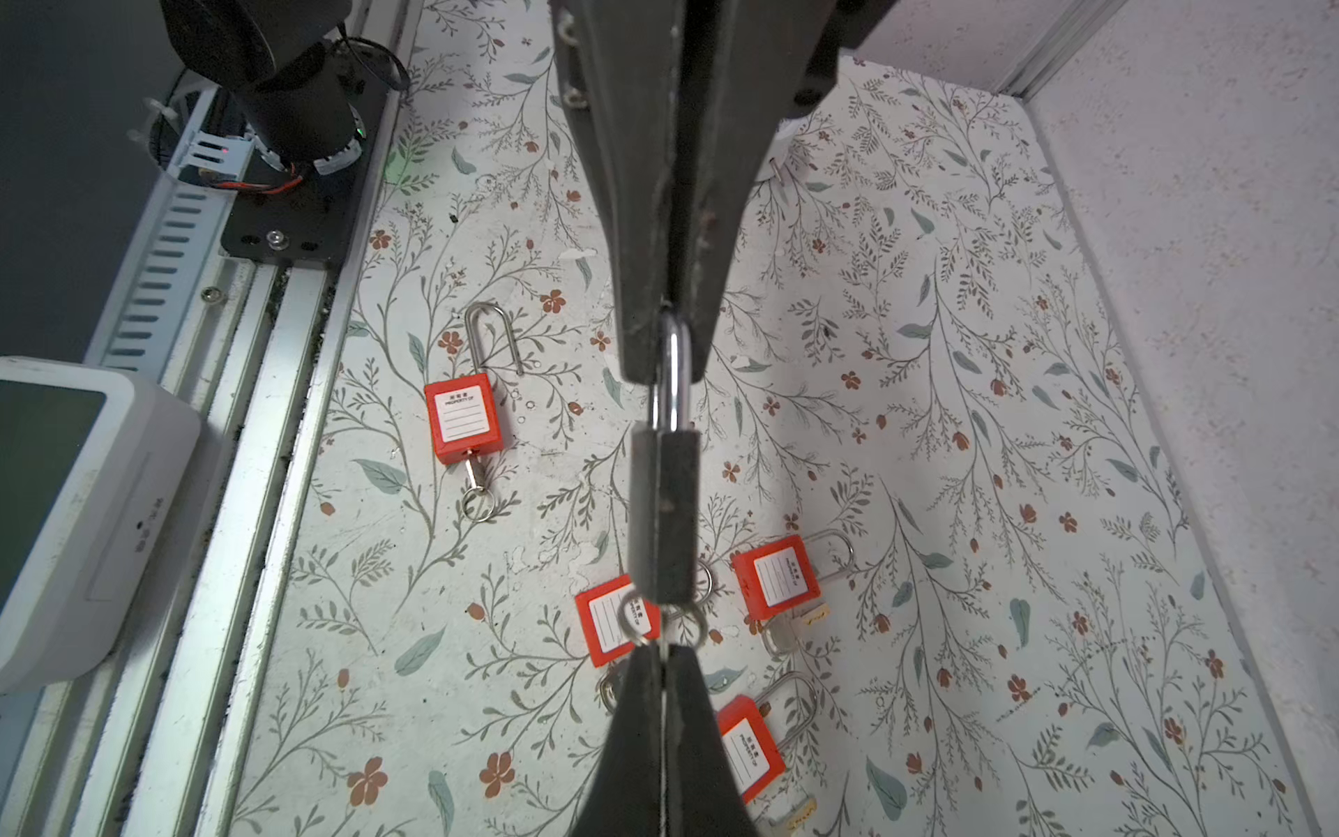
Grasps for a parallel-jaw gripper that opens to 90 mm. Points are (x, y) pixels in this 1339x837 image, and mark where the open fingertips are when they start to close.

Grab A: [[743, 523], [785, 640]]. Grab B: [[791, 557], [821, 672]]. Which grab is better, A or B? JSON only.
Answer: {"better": "A", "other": "finger_hits_object"}

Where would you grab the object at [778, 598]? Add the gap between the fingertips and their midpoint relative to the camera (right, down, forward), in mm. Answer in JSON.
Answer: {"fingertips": [[752, 525], [780, 637]], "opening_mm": 68, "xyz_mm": [68, 109, 314]}

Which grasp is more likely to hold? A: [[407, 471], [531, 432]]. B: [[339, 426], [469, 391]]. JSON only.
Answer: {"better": "A", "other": "finger_hits_object"}

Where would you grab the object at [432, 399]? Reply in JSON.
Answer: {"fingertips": [[419, 452], [518, 429]]}

